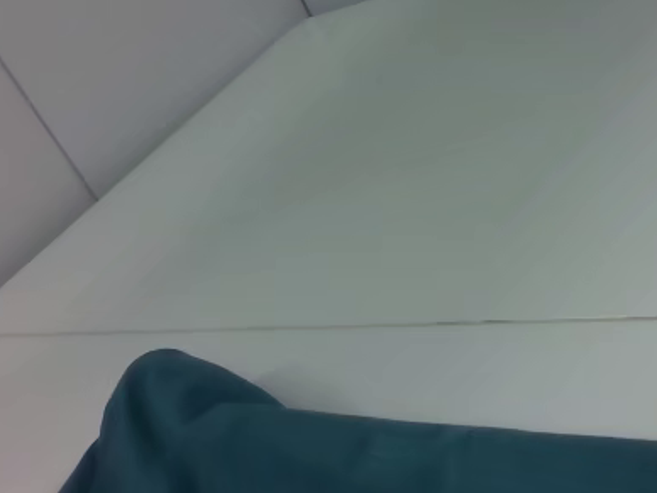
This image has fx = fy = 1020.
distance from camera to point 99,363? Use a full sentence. Point 99,363 appears at a camera distance of 72.5 centimetres.
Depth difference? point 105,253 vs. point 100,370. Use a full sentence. Point 105,253 is more remote from the camera than point 100,370 by 19.3 centimetres.
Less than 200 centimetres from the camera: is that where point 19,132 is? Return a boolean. True
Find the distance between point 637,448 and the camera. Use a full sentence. Measured from the camera, point 637,448 is 36.1 centimetres away.
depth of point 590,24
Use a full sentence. Seen from the camera, point 590,24 lies at a depth of 79.4 centimetres.
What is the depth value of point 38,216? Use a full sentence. The distance from the camera to point 38,216 comes out to 103.9 centimetres.
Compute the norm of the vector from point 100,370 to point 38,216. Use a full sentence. Point 38,216 lies at a distance from point 100,370 of about 36.8 centimetres.
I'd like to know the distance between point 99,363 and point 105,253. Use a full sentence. The distance of point 99,363 from point 105,253 is about 20.1 centimetres.
